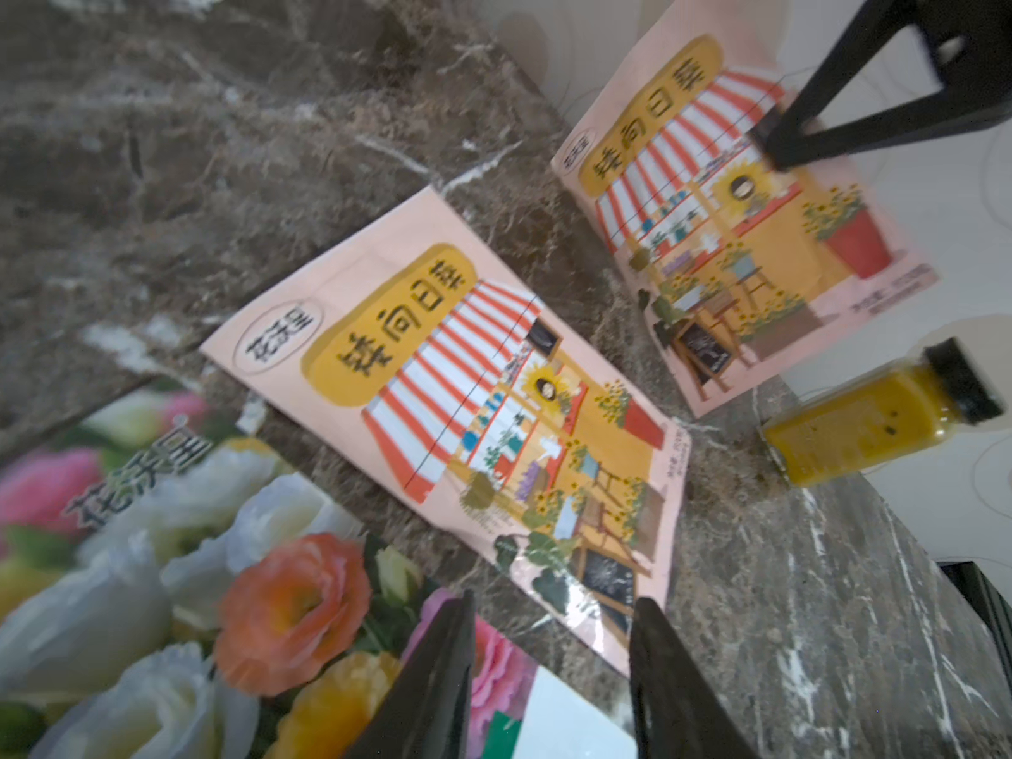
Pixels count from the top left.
which one is shorter in length in real life, the striped-awning seed packet at pixel (403, 346) or the yellow jar at pixel (884, 417)?
Answer:
yellow jar
With respect to the yellow jar at pixel (884, 417), where is the striped-awning seed packet at pixel (403, 346) in depth from the camera: farther or closer?
Answer:
closer
In terms of the image's left and right, which way does the yellow jar at pixel (884, 417) go to reach the striped-awning seed packet at pixel (403, 346)?
Answer:
left
